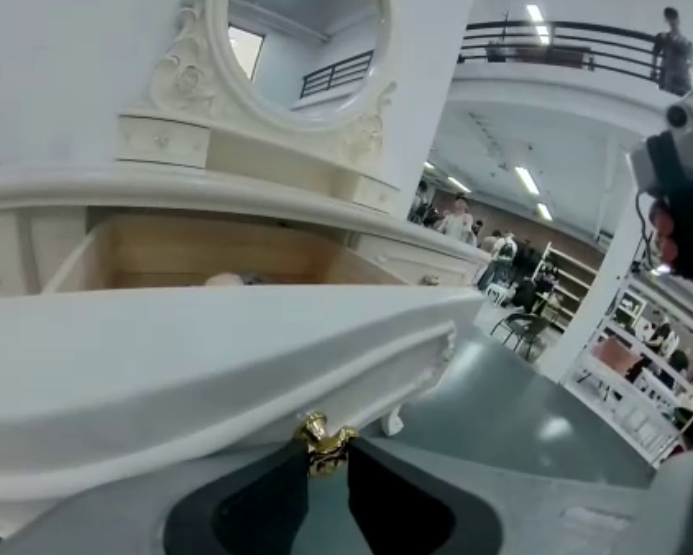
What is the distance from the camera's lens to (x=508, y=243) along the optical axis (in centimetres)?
478.8

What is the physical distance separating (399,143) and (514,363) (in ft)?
7.29

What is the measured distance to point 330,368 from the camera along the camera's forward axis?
113 millimetres

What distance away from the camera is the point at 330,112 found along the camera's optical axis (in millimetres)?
644

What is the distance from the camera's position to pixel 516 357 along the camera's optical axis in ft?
7.15

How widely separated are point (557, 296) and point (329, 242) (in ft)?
19.44

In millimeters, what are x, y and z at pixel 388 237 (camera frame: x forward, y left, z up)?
(406, -68, 66)

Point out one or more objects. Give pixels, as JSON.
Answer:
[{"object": "small gold knob", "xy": [324, 437]}]

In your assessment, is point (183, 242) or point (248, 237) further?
point (248, 237)

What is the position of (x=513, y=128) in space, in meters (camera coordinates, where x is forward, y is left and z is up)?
(2.832, -2.208, 2.053)

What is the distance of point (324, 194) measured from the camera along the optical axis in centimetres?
72.0

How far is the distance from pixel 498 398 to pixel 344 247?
165.9cm

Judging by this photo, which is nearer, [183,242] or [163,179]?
[163,179]

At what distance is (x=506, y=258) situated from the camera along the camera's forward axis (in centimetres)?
483.1

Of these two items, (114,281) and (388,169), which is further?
(388,169)

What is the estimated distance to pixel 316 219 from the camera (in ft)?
0.99

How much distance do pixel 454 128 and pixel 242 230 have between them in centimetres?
432.1

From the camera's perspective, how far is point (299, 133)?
61.0 cm
